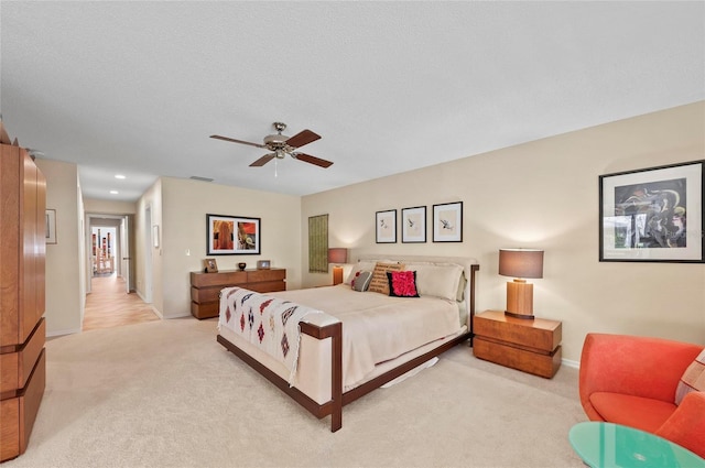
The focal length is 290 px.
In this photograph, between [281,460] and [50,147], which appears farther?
[50,147]

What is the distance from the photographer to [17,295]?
1.88 meters

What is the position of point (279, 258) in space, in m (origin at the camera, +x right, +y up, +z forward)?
(-1.70, -0.56, 6.70)

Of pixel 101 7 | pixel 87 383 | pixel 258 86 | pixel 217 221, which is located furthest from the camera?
pixel 217 221

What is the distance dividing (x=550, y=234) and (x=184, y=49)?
3.76 meters

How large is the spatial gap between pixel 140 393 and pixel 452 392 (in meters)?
2.79

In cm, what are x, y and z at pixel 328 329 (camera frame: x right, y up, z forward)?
(-17, -69, 208)

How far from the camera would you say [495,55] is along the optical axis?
6.10 ft

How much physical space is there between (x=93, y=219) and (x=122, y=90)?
1093 centimetres

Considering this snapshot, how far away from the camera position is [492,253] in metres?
3.73

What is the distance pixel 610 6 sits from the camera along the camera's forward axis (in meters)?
1.49

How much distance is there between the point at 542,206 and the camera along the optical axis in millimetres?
3307

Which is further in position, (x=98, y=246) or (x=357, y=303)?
(x=98, y=246)

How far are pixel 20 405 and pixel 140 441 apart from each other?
2.54 ft

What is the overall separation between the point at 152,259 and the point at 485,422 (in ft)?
21.7

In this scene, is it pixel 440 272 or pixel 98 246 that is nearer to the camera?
pixel 440 272

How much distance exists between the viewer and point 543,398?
2.48m

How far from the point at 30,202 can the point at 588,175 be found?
4874 mm

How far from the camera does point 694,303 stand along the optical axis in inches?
97.0

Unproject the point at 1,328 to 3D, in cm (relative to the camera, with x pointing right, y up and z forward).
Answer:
(-222, -60, 182)

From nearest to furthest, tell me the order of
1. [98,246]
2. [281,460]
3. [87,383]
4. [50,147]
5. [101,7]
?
[101,7] < [281,460] < [87,383] < [50,147] < [98,246]

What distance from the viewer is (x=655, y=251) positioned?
103 inches

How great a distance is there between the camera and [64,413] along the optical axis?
2291 mm
